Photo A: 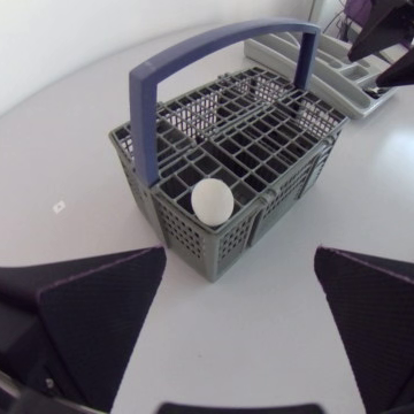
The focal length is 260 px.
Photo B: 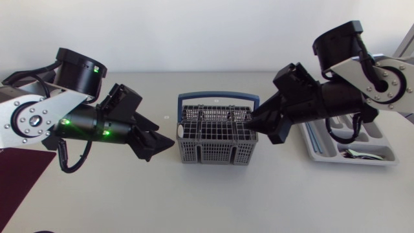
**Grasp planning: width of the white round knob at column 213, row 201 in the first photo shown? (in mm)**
28 millimeters

